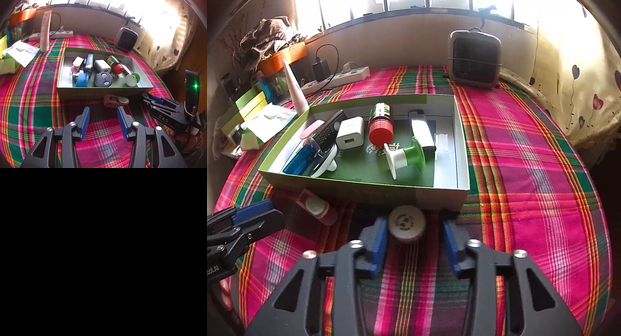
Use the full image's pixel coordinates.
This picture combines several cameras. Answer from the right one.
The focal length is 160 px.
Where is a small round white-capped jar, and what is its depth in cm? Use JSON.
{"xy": [406, 224], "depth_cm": 11.2}
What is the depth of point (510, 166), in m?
0.156
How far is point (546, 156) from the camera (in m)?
0.163
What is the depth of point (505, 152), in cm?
16.9
